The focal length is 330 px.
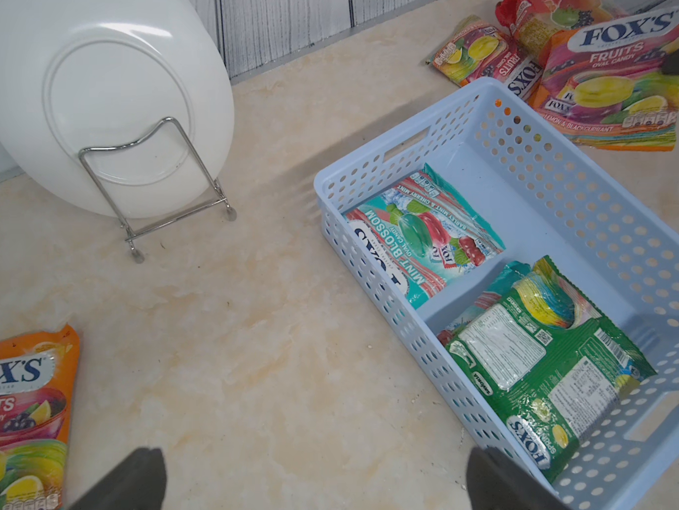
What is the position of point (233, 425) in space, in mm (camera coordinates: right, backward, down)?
(-101, -298, 151)

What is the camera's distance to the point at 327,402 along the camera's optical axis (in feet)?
1.039

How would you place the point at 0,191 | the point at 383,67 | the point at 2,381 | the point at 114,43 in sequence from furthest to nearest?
the point at 383,67 > the point at 0,191 > the point at 2,381 > the point at 114,43

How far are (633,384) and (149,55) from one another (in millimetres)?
498

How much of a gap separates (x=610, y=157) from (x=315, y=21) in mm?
440

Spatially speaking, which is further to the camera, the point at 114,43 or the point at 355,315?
the point at 355,315

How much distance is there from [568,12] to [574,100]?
157mm

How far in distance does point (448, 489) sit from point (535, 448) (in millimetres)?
80

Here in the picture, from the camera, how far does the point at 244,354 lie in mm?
324

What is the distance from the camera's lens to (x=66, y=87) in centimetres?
24.1

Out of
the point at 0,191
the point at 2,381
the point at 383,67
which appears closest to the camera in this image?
the point at 2,381

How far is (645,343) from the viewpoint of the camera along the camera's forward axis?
378mm

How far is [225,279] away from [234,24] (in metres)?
0.315

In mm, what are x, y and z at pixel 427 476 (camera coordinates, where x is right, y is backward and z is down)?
(78, -303, 188)

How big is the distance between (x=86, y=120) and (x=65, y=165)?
0.141ft

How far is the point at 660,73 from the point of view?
0.378 metres

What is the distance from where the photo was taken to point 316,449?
11.79 inches

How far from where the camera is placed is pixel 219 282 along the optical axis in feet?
1.150

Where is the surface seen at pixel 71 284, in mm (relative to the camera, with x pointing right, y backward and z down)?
(-292, -330, 30)

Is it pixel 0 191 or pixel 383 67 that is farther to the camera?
pixel 383 67

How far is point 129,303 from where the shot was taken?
329mm

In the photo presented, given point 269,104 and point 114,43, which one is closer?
point 114,43

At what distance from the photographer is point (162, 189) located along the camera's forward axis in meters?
0.317
